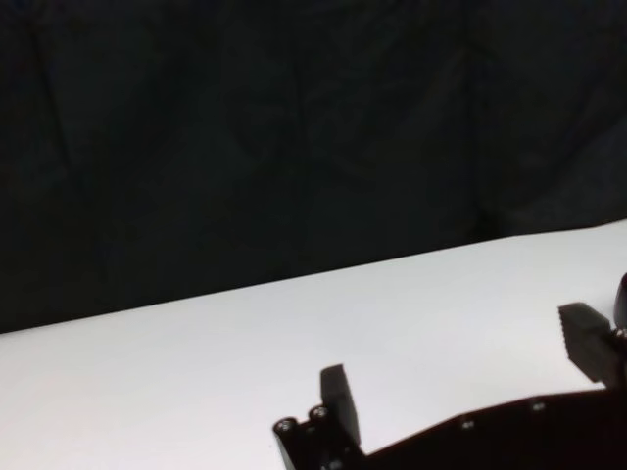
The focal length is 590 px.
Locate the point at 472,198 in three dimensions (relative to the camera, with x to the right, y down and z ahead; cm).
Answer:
(15.6, -4.9, 60.7)

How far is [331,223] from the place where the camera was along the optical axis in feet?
1.883

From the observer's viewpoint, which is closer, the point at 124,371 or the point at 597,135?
the point at 124,371

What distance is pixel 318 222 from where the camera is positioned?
0.571m

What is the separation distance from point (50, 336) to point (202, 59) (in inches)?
11.18

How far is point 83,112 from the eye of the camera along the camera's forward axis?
1.643ft

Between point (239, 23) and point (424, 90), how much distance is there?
179 millimetres

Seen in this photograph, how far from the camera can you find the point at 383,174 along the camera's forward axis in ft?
1.860

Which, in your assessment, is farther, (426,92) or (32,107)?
(426,92)

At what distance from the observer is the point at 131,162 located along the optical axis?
0.522 metres

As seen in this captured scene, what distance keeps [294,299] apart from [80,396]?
0.193m

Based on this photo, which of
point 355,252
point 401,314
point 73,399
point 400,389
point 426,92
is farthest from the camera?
point 355,252

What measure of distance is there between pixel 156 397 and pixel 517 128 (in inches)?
16.18

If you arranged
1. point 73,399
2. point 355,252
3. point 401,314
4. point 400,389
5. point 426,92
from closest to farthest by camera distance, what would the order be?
point 400,389 < point 73,399 < point 401,314 < point 426,92 < point 355,252

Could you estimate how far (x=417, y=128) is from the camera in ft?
1.840

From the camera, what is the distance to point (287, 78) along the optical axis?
0.514m

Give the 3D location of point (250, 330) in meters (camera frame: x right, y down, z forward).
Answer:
(-0.058, 0.070, 0.487)

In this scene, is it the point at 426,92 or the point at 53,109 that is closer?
the point at 53,109

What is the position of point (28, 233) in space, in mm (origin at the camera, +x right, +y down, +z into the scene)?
(-258, -11, 526)

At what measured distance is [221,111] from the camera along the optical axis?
1.701ft

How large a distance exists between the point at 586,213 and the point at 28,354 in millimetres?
538

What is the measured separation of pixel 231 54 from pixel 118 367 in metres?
0.273

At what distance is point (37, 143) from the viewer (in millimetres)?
503
